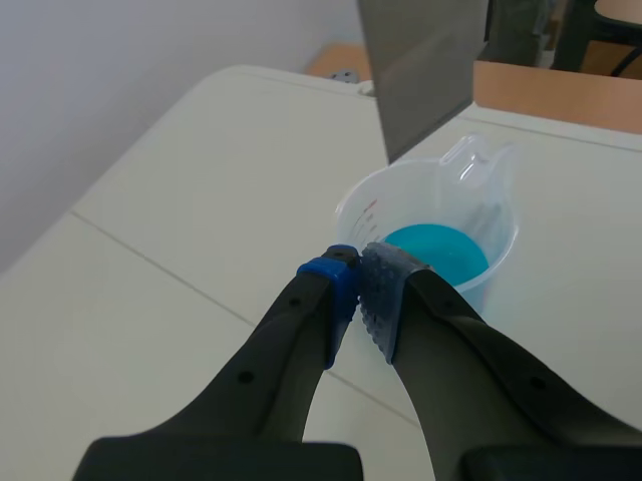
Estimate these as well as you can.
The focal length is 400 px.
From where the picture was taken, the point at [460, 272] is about 25.1 cm away.
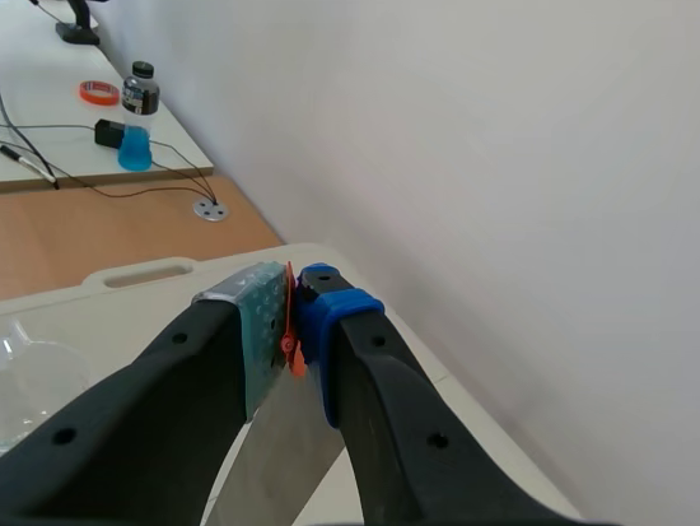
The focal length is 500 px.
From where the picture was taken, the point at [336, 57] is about 83.3 cm away.
